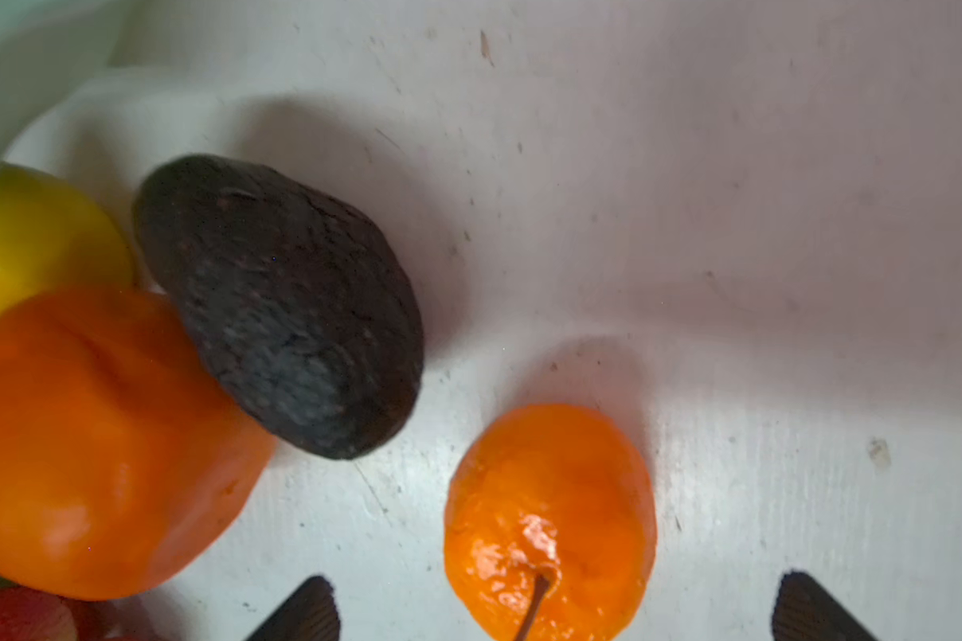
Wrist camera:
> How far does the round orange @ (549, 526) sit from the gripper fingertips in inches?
about 1.4in
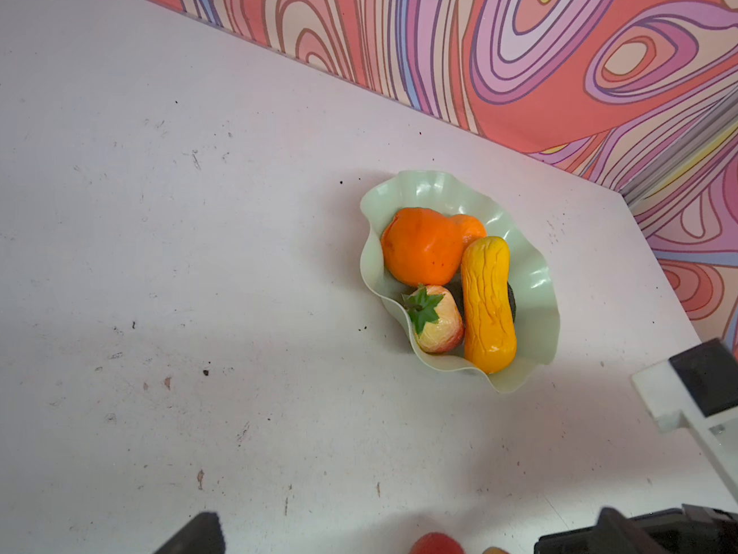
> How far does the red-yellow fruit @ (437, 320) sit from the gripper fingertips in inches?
about 9.6in
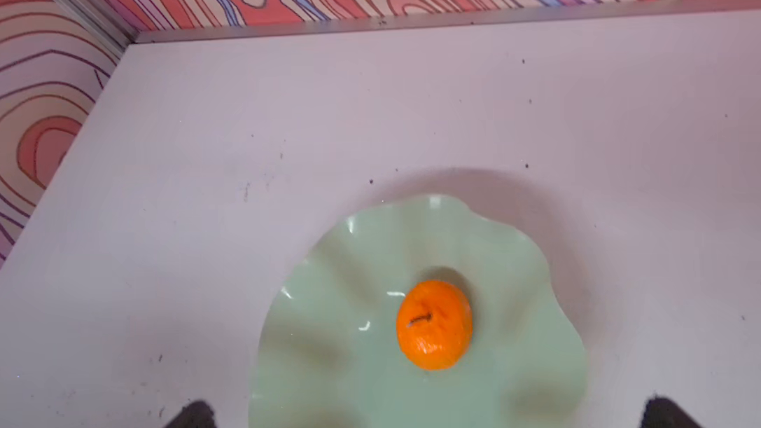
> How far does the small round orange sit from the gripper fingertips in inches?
about 9.8in
